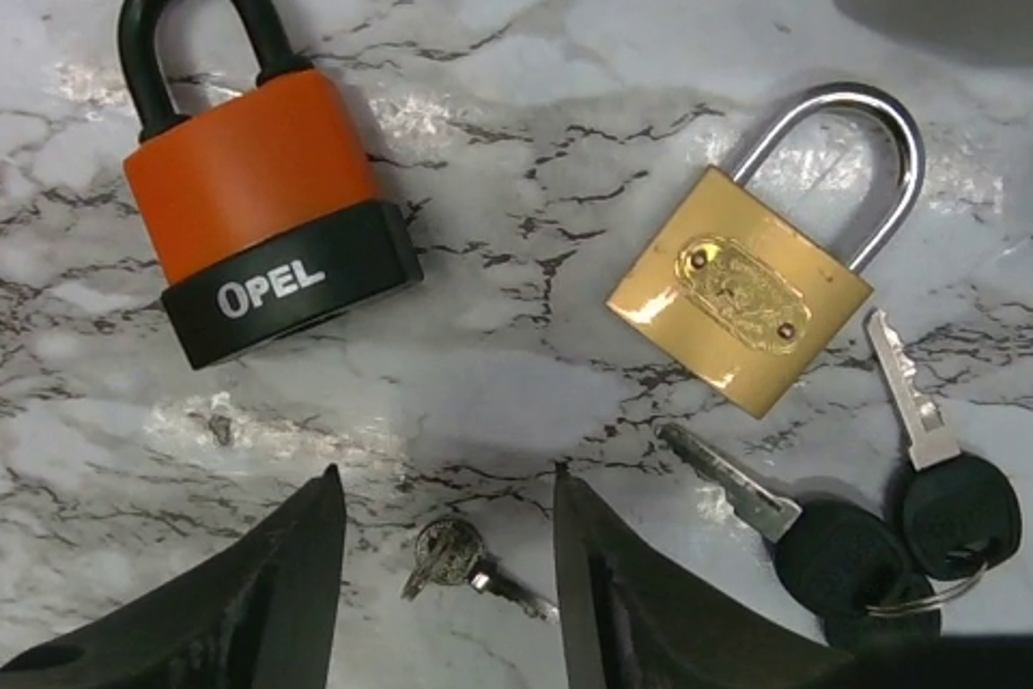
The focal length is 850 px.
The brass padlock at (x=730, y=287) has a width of 3.5 cm.
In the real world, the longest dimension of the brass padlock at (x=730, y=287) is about 5.7 cm.
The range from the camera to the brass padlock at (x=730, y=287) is 15.0 cm.
